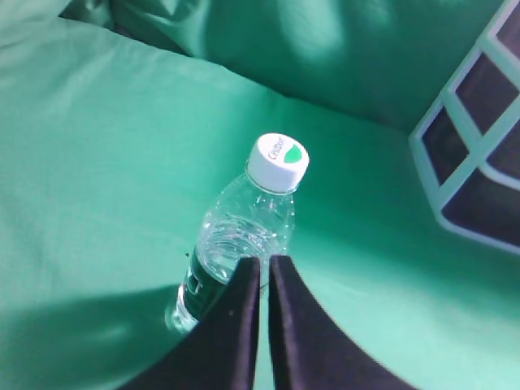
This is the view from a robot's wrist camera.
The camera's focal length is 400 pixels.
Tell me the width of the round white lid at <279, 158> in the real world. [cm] 3.2 cm
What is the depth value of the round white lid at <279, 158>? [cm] 21.6 cm
